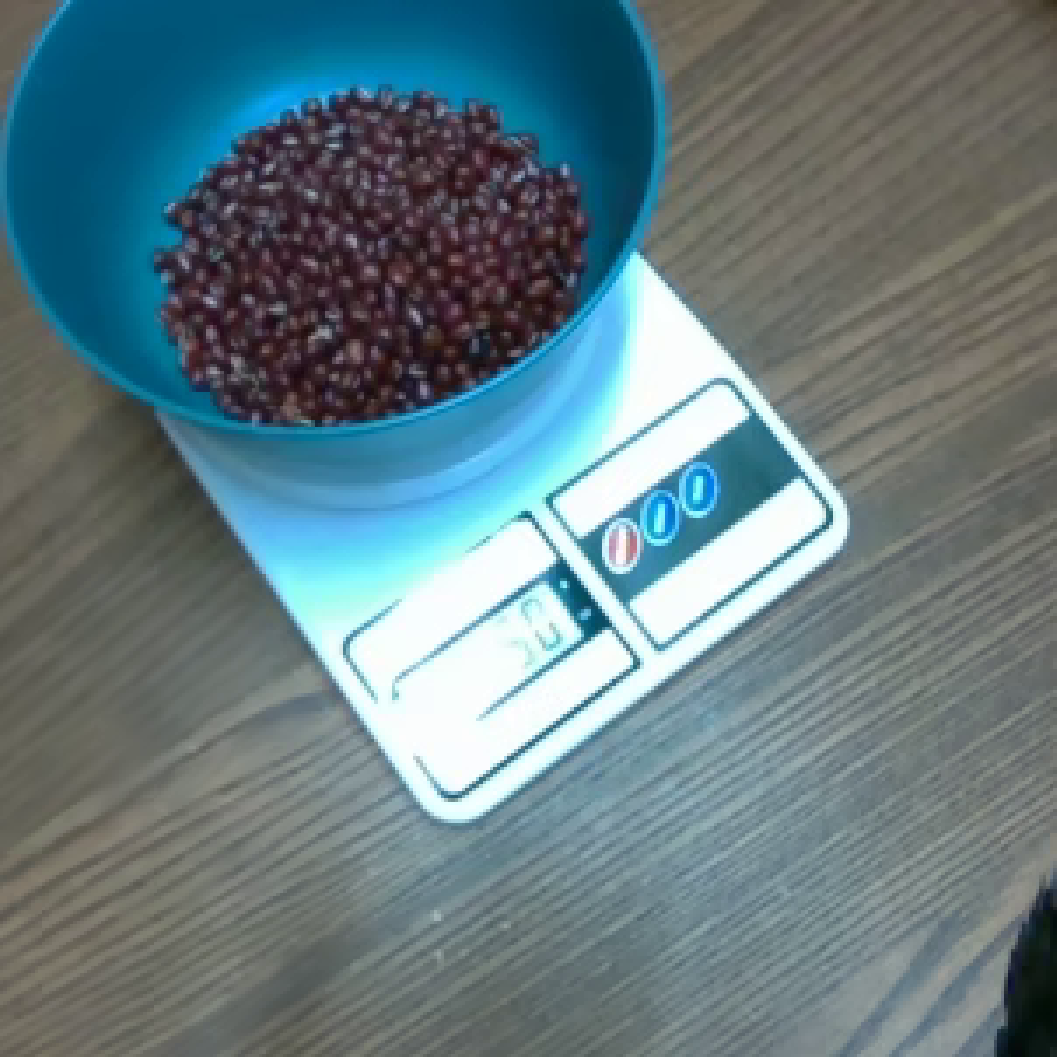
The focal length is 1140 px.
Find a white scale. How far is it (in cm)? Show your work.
Pixel: (502, 596)
Edge pixels: (302, 631), (721, 346)
Span in the image = √((721 - 302)² + (631 - 346)²) = 507 px
Actual span ≈ 15.2 cm
Depth = focal length × actual span / span in the image = 1140 × 15.2 / 507 = 34.2 cm
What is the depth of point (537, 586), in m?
0.33
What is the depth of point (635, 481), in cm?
33.8
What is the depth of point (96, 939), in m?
0.33
